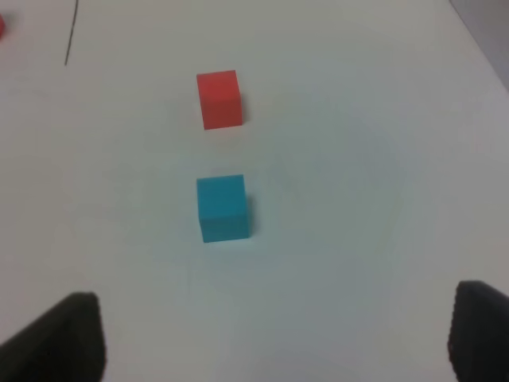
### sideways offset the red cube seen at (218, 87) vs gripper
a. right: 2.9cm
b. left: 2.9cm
b

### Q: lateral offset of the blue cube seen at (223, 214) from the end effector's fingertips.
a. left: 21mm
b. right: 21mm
a

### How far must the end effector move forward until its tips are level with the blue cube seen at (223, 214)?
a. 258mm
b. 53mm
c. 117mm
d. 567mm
a

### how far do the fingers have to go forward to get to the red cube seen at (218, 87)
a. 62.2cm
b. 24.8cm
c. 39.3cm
c

